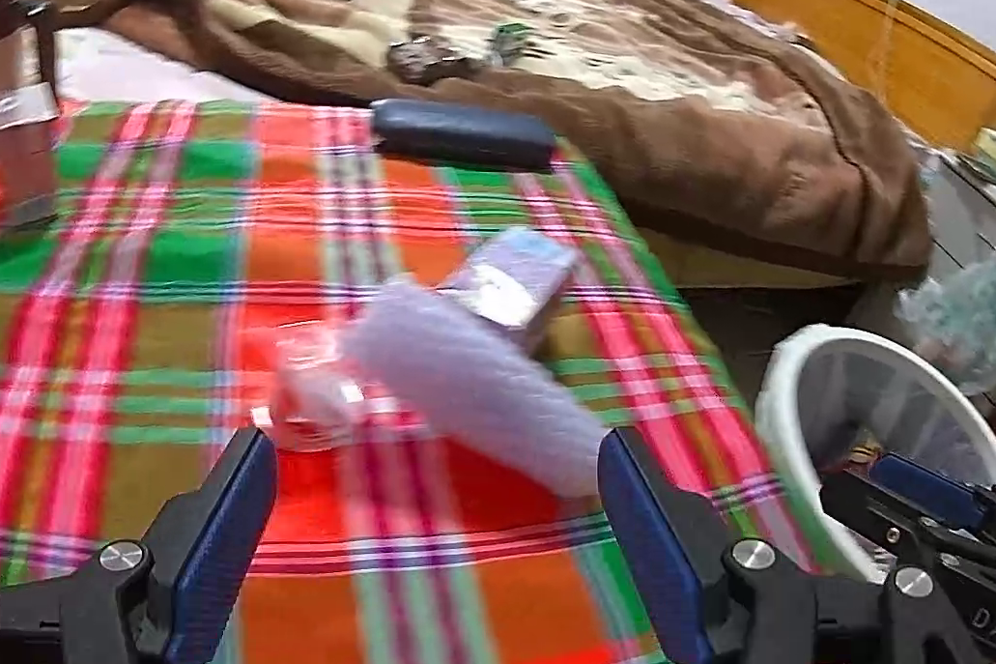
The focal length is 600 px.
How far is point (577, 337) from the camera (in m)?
0.306
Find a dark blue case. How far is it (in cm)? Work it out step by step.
Location: (465, 134)
Opposite edges: (370, 124), (557, 149)
Apparent size = sqrt((557 - 370)**2 + (149 - 124)**2) = 189 px
Real size ~ 14.6 cm
Depth = focal length * real size / apparent size = 600 * 14.6 / 189 = 46.3 cm
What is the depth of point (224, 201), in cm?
35.0
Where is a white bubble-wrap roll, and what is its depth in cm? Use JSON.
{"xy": [479, 391], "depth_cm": 21.1}
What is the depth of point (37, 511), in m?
0.173
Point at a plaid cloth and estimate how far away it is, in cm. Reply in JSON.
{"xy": [64, 377], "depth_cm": 22.2}
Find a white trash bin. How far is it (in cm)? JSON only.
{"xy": [837, 387], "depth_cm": 37.0}
